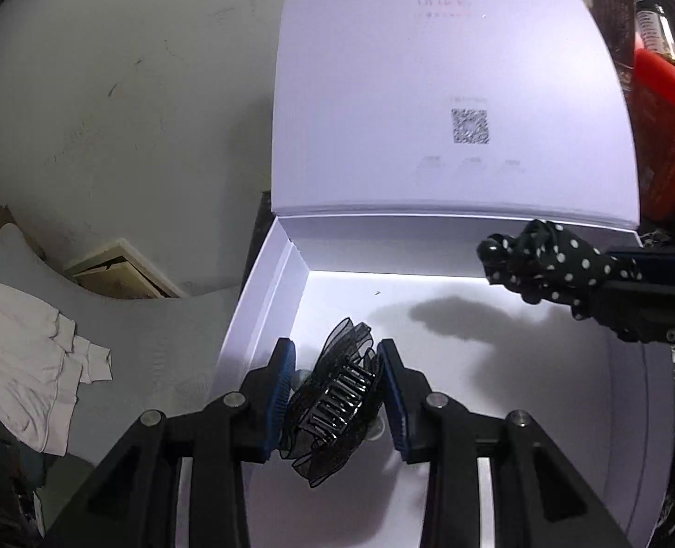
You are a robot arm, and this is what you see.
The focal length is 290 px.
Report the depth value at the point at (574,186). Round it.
0.10 meters from the camera.

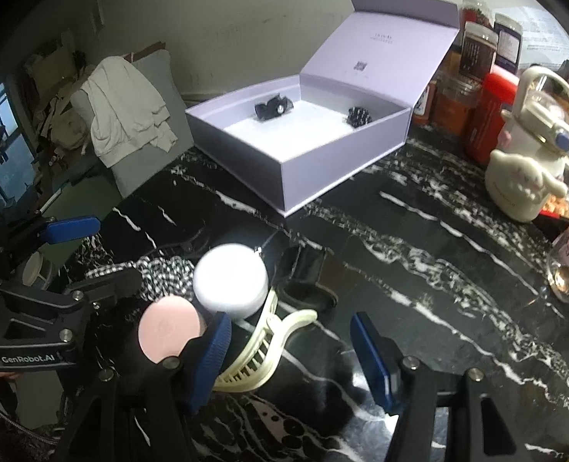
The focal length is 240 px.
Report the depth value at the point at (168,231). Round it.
0.22 meters from the camera.

